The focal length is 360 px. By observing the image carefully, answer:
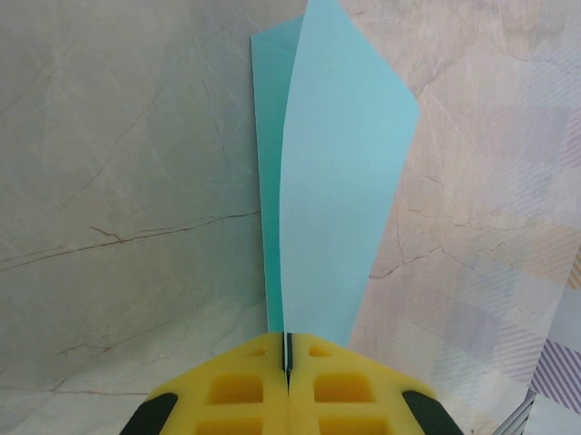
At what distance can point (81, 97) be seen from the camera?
0.241 ft

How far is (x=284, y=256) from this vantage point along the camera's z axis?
0.12m

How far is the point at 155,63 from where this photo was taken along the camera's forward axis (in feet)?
0.27

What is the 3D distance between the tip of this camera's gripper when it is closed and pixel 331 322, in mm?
61

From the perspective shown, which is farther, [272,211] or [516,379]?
[516,379]

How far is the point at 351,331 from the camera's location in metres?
0.16

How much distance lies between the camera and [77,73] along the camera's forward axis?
0.236 feet

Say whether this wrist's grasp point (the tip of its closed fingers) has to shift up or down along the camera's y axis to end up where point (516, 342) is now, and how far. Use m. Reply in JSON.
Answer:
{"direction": "down", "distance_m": 0.098}

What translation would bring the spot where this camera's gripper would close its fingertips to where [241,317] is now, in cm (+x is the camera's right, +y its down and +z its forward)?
(-1.5, -0.2, 2.6)

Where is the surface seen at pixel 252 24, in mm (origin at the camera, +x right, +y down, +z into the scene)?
(-9, -51, 93)

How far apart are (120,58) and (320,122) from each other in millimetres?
62

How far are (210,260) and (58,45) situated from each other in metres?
0.06

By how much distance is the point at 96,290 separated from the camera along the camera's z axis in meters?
0.09

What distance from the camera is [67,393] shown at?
3.46 inches

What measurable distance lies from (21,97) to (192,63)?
0.04 metres

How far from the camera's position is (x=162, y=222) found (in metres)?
0.09

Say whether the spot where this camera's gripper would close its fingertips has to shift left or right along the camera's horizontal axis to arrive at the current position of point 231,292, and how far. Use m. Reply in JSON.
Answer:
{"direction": "left", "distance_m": 0.018}

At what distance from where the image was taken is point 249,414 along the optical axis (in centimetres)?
5.7

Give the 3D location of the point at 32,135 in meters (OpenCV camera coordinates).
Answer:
(-0.050, -0.017, 0.070)

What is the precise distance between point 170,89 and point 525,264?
351 millimetres

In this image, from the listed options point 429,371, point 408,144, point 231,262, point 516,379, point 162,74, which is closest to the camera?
point 162,74

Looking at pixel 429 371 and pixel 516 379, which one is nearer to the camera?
pixel 429 371

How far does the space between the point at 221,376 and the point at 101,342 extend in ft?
0.13

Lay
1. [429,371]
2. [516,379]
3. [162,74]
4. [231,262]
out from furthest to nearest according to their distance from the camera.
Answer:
[516,379]
[429,371]
[231,262]
[162,74]

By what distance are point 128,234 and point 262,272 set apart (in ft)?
0.15

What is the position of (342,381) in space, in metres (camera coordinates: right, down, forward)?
(0.011, 0.033, 0.071)

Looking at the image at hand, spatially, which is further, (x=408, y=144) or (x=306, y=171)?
(x=408, y=144)
